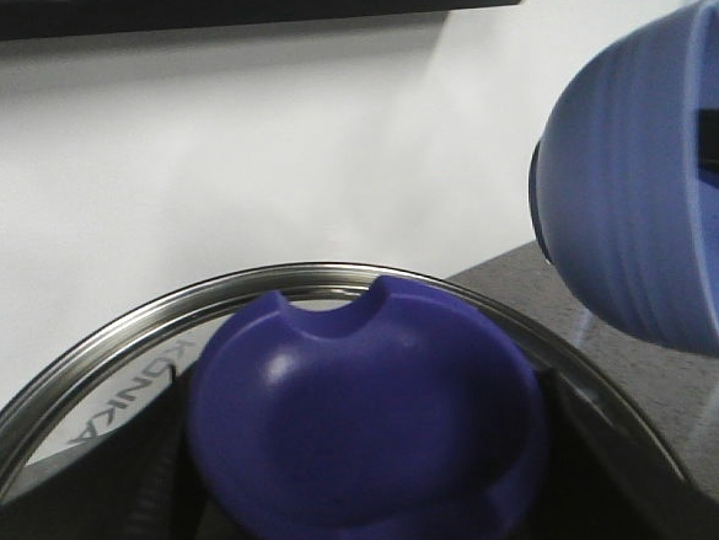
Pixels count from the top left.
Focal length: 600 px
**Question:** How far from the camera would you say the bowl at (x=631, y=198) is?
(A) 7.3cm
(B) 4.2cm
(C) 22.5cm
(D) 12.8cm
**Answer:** (C)

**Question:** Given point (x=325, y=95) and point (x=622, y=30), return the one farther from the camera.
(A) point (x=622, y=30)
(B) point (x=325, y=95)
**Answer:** (A)

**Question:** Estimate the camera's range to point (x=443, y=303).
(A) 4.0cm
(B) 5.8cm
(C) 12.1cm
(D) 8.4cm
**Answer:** (C)

